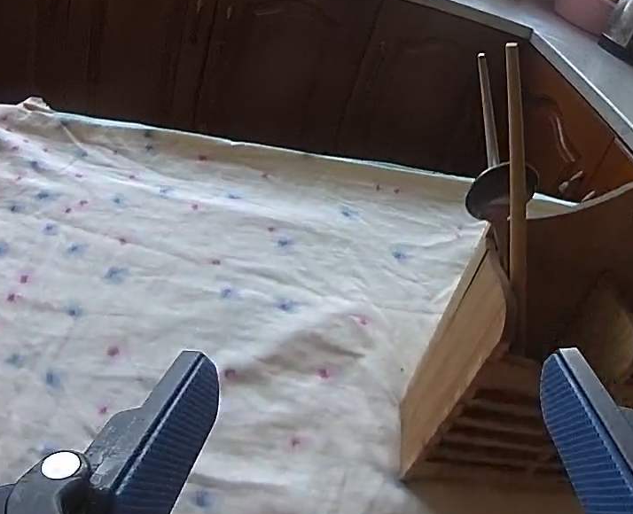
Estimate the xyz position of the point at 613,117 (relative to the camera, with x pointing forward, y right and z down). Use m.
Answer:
(0.810, 0.503, -0.233)

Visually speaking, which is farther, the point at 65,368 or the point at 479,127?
the point at 479,127

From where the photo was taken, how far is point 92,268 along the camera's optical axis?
35.1cm

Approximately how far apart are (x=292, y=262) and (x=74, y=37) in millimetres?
1050

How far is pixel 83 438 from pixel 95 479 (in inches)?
8.53

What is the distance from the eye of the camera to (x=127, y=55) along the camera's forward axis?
1172mm

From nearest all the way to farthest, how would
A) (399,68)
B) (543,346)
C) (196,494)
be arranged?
(196,494) → (543,346) → (399,68)

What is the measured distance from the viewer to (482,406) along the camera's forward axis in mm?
241

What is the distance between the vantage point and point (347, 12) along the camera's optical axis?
1.12m

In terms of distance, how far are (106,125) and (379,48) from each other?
0.86 m

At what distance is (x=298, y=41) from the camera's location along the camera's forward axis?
1.16 metres

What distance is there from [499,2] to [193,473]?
136.8 cm

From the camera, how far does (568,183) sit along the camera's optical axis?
0.92 metres

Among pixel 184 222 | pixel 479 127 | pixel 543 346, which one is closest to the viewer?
pixel 543 346

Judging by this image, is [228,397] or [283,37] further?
[283,37]

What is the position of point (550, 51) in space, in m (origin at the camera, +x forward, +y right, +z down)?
(1.034, 0.496, -0.436)

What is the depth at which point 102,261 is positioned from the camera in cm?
35.9

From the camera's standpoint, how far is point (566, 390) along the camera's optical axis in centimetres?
9.9

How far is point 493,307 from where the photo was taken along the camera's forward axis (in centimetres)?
22.6

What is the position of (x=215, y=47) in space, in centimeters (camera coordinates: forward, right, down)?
(117.1, -23.7, -47.1)

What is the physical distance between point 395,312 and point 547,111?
847mm

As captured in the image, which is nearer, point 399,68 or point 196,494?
point 196,494

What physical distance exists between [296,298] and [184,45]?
3.210 feet
